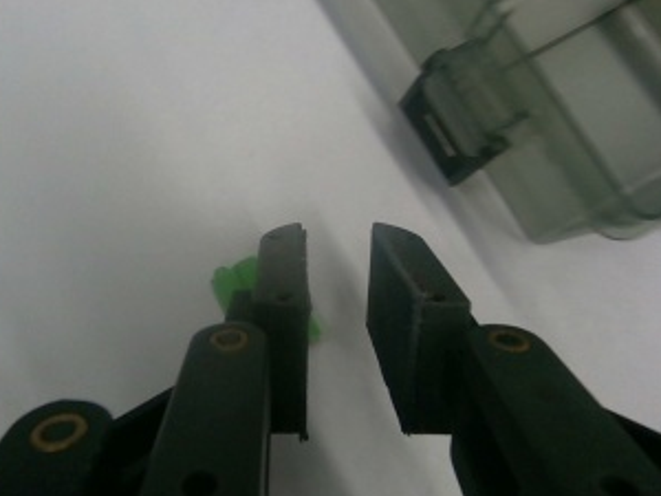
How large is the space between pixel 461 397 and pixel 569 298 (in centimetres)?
7.4

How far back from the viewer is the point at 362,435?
0.12 metres

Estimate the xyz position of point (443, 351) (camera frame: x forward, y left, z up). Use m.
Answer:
(0.078, -0.018, -0.016)

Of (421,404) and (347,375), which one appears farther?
(347,375)

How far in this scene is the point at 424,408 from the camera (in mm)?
81

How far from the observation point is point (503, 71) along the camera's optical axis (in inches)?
3.83

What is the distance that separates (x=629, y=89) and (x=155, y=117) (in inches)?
5.21

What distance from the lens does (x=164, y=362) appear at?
123mm

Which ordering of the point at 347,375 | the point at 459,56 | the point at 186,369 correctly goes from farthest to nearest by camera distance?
the point at 347,375 → the point at 459,56 → the point at 186,369

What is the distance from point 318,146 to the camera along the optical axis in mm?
133

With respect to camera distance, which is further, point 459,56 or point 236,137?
point 236,137

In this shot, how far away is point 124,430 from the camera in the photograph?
0.203ft

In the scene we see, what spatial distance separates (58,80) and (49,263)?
0.05 metres

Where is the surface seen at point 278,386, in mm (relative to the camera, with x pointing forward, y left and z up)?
(76, 8, -22)

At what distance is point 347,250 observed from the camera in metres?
0.13

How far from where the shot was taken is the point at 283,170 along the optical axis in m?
0.13

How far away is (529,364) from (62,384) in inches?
4.41

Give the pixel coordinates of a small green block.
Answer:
(239, 281)
